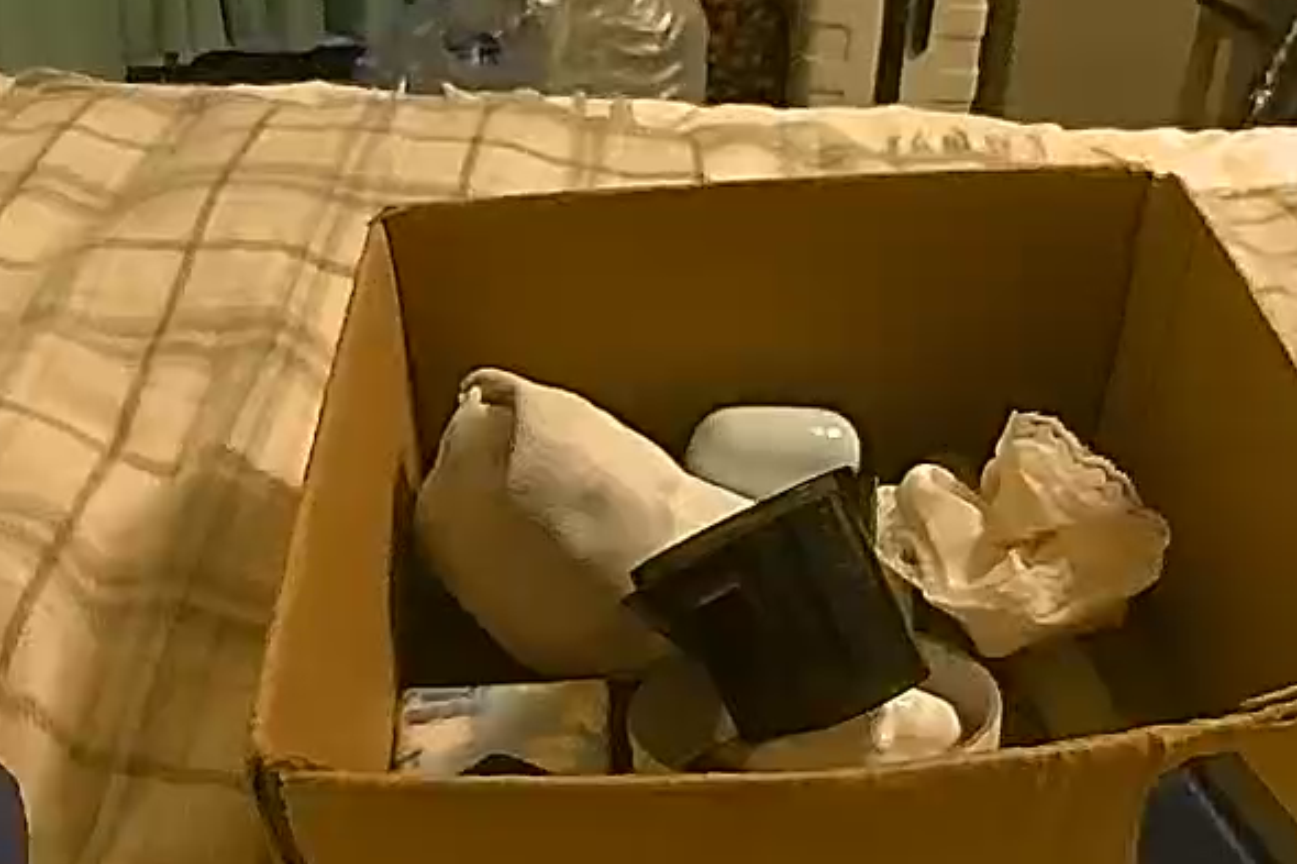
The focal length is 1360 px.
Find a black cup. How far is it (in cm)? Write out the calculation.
Pixel: (781, 607)
Endpoints: (738, 513), (832, 726)
Span in the image = sqrt((832 - 738)^2 + (726 - 513)^2) = 233 px
True span: about 5.0 cm
Distance from the camera = focal length * true span / span in the image = 1360 * 5.0 / 233 = 29.2 cm
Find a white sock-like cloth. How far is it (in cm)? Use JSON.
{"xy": [555, 517], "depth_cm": 31.3}
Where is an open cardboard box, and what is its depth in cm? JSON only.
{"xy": [849, 858], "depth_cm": 21.2}
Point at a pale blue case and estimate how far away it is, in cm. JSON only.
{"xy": [774, 442], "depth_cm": 36.7}
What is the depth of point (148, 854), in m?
0.296
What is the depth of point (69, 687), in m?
0.328
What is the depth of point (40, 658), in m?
0.331
